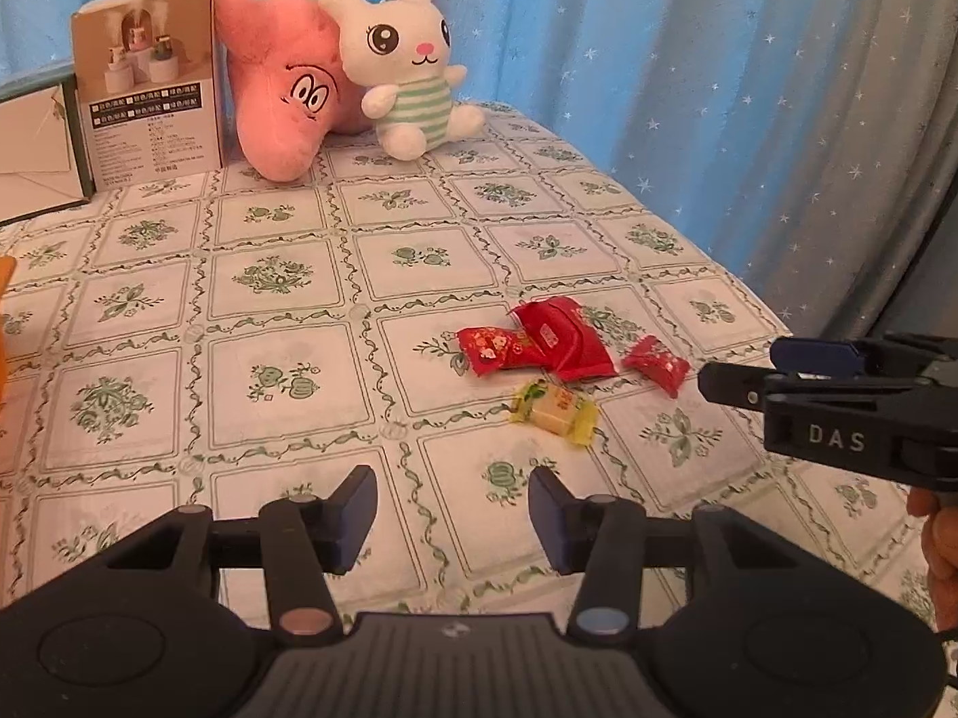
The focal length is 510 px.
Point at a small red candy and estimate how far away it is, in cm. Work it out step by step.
Pixel: (571, 345)
Edge pixels: (541, 300), (589, 378)
Size in pixels = √((589 - 541)² + (378 - 300)²) = 92 px
Physical size ≈ 5.3 cm
Depth = focal length × physical size / size in pixels = 510 × 5.3 / 92 = 29.4 cm
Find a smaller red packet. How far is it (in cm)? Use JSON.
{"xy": [650, 357], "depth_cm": 28.1}
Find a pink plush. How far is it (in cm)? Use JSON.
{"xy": [292, 92], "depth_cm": 40.0}
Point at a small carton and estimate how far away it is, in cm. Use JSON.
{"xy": [149, 85], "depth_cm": 34.1}
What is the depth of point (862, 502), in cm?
23.0
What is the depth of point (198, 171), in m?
0.41
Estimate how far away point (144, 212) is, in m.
0.36
